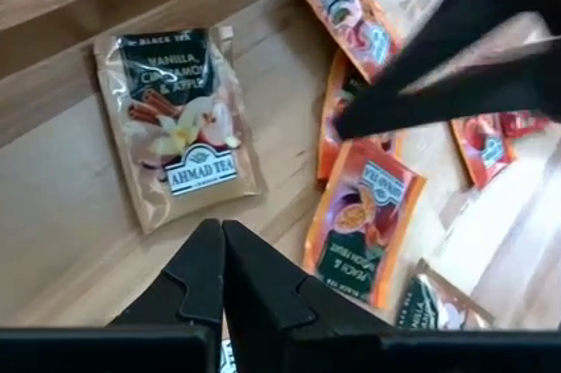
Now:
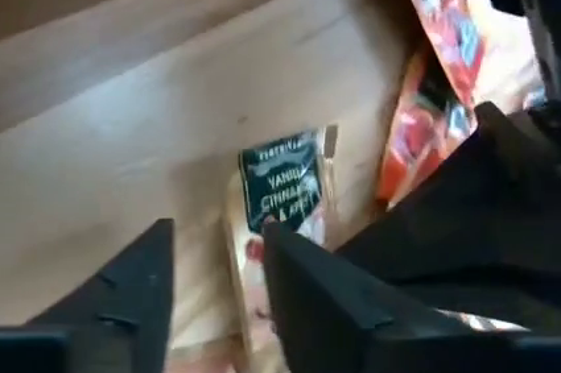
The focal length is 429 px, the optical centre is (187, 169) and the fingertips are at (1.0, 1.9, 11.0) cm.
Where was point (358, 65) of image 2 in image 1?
[287, 70]
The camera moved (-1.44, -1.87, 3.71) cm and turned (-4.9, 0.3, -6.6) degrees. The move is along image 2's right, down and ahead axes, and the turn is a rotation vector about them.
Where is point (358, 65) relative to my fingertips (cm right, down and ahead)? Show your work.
Match in image 1: (287, 70)
Lens distortion: small
With the camera's turn undone = (287, 70) rotated by (4.9, -0.3, 6.6) degrees = (300, 43)
Parallax in x = 300 − 358 = -58 px
Pixels from centre = 300 − 187 = 113 px
Depth = (focal length × move right − pixels from centre × move ahead) / parallax = (429 × (-1.44) − 113 × 3.71) / (-58) = (-617.76 − 419.23) / (-58) = -1036.99 / (-58) = 17.9 cm
Right of the camera = (x − centre x) × depth / focal length = (358 − 187) × 17.9 / 429 = 7.1 cm
Down from the camera = (y − centre y) × depth / focal length = (65 − 169) × 17.9 / 429 = -4.3 cm
From the fingertips = (right, down, depth) − fingertips = (7.1, -4.3, 17.9) − (1.0, 1.9, 11.0) = (6.1, -6.2, 6.9) cm
Would closing now pinch that exact spot? no
